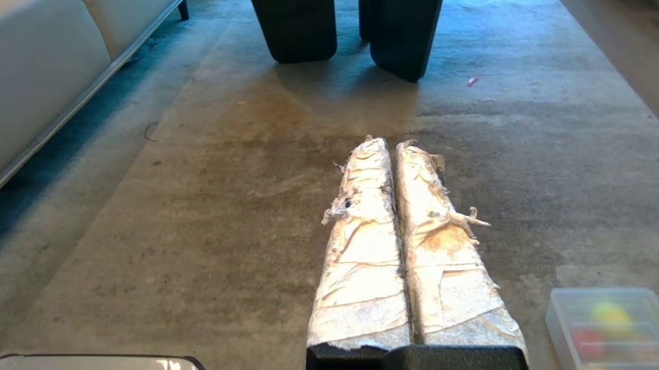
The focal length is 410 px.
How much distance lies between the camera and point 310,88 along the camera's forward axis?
1397mm

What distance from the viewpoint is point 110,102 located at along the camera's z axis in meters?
1.42

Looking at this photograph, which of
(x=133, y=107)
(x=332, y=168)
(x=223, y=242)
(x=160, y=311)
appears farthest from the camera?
(x=133, y=107)

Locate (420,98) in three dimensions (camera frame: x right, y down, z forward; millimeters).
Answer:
(301, -283, 1313)

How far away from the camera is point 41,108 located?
1022 mm

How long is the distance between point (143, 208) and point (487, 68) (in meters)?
1.21

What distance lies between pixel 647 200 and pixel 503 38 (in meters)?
0.91

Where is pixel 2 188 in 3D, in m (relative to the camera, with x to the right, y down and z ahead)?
(-0.873, 0.009, 1.137)

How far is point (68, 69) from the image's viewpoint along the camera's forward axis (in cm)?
109.9

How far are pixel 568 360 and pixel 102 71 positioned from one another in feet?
4.50

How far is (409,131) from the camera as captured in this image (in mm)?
1189

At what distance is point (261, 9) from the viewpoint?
1.38 meters

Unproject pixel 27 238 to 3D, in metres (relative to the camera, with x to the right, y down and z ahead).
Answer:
(-0.713, 0.126, 1.003)

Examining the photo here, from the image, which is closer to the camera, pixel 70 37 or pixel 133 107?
pixel 70 37

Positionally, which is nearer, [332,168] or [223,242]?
[223,242]

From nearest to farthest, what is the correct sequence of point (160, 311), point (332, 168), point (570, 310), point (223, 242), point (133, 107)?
point (570, 310), point (160, 311), point (223, 242), point (332, 168), point (133, 107)

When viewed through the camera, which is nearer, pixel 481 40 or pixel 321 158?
pixel 321 158

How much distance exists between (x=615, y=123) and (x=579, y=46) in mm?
515

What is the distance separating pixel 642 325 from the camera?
2.289ft

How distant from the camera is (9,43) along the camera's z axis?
3.064 ft

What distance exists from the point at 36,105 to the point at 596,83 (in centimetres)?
165.3

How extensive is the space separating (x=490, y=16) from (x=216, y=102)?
1259 millimetres

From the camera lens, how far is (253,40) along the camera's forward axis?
5.595 ft
